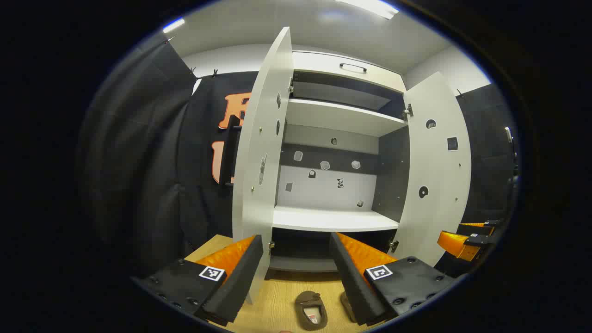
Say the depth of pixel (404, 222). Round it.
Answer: Roughly 0.40 m
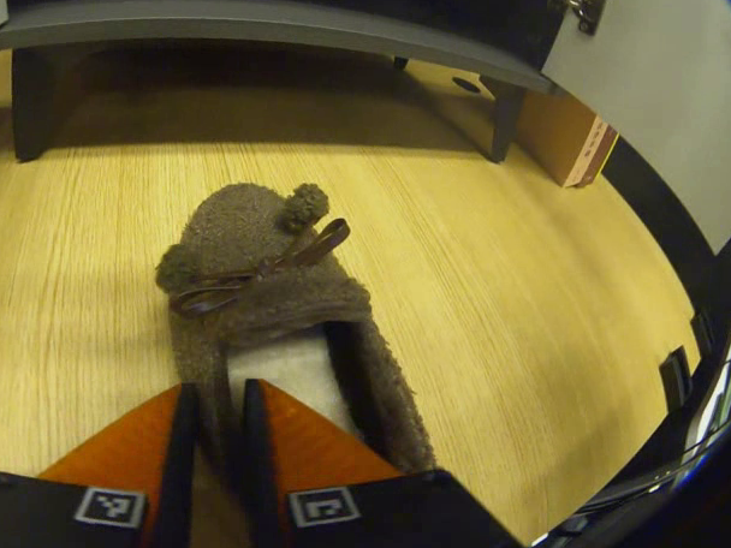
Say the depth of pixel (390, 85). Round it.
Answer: Roughly 0.47 m
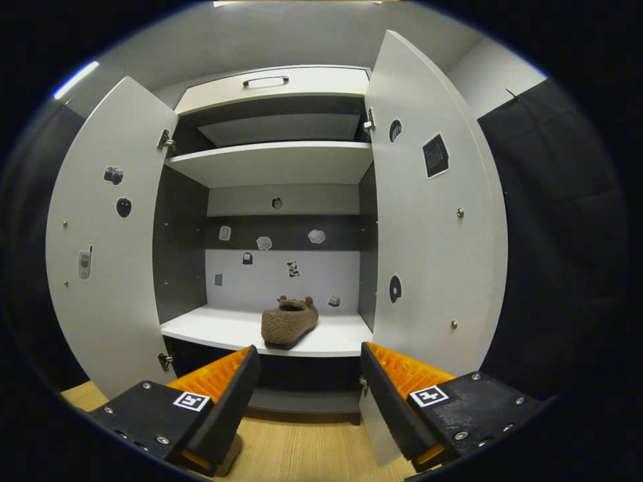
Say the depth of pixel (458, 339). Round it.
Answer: Roughly 0.13 m
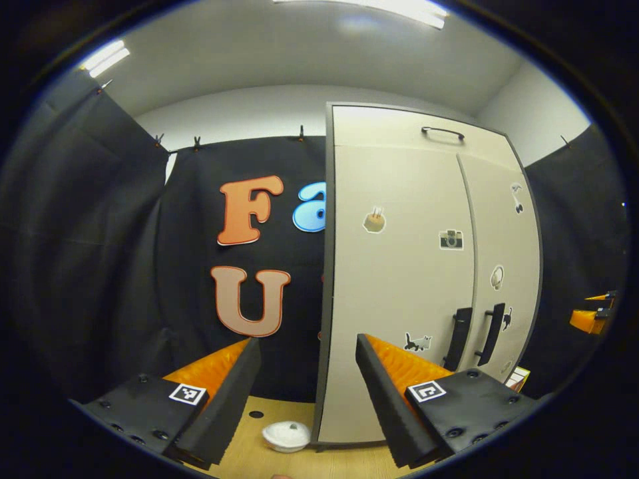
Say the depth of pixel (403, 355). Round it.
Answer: Roughly 0.10 m
